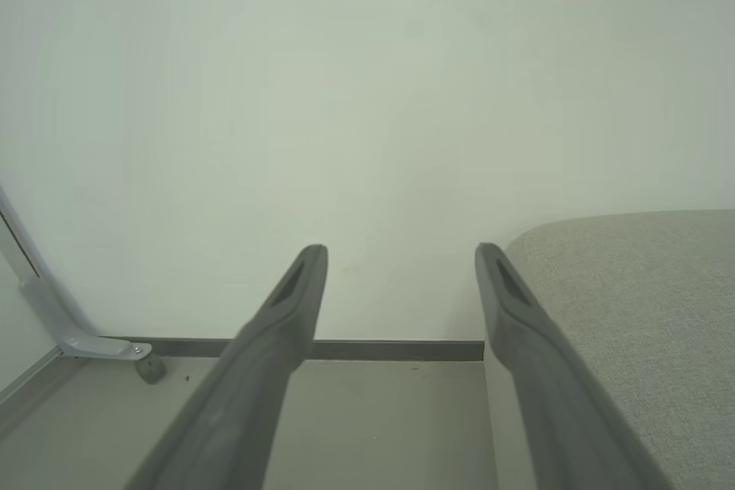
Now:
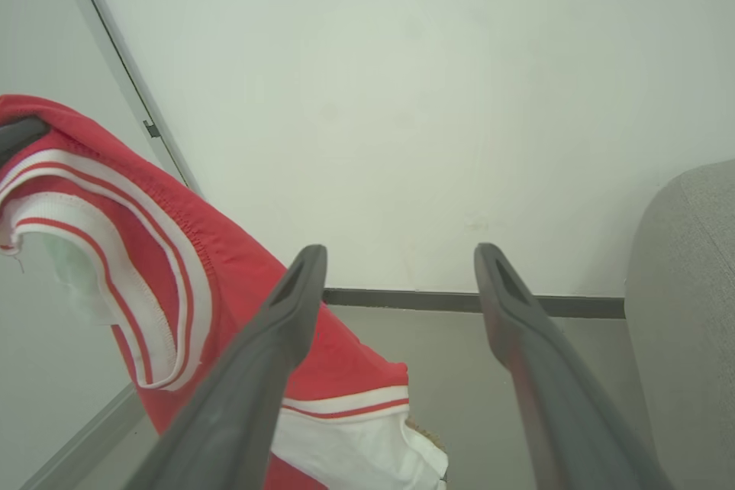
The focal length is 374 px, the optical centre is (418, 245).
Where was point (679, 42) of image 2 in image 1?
[519, 112]
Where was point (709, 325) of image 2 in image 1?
hidden
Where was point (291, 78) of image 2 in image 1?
[131, 106]
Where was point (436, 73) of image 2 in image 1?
[295, 117]
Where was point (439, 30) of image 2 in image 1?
[295, 74]
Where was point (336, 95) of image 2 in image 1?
[184, 129]
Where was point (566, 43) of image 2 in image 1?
[421, 102]
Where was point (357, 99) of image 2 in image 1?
[209, 135]
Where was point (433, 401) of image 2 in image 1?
[293, 466]
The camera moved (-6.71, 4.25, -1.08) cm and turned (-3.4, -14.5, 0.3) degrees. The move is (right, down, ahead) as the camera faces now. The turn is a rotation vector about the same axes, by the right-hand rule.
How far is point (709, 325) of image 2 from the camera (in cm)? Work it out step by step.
In image 1: hidden, so can't triangulate
Depth by eye ≈ 29.7 cm
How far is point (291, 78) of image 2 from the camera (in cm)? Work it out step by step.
In image 1: (131, 106)
Lens distortion: too large to triangulate
Depth by eye ≈ 63.2 cm
